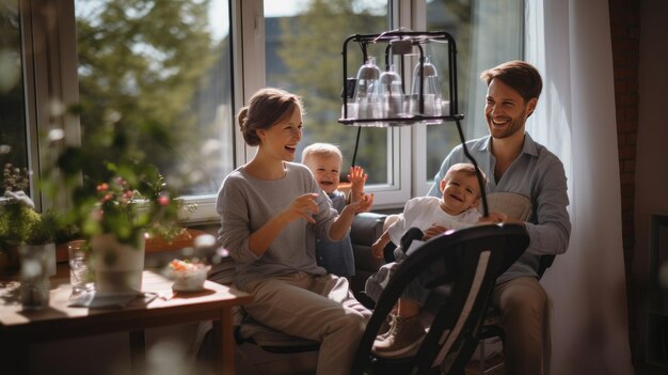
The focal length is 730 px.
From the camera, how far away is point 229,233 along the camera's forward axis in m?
2.42

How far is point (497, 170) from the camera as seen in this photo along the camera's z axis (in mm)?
2920

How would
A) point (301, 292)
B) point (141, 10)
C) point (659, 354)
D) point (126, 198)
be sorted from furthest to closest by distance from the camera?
point (659, 354) > point (141, 10) > point (301, 292) > point (126, 198)

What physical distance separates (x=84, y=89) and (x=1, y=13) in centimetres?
38

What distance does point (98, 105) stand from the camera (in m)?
2.77

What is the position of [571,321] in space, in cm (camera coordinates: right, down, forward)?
(107, 60, 331)

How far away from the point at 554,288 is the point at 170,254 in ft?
5.71

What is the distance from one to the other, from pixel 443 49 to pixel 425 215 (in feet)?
4.25

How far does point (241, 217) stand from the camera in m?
2.45

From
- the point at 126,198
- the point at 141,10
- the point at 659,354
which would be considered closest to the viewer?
the point at 126,198

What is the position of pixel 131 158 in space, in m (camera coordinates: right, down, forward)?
(-0.52, -0.07, 1.88)

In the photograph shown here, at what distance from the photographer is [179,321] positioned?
198 cm

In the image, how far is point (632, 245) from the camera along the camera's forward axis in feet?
12.4

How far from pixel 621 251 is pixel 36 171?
2.50 m

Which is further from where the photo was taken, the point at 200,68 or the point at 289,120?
the point at 200,68

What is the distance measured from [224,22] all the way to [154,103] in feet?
1.55

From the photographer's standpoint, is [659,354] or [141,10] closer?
[141,10]

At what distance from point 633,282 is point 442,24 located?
1.66m

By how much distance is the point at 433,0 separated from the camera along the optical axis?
142 inches

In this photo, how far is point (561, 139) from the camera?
10.8 feet

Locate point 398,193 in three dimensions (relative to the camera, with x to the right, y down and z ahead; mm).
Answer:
(312, 31, 3531)

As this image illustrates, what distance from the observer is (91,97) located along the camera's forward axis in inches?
108

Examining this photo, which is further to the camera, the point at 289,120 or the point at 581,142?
the point at 581,142
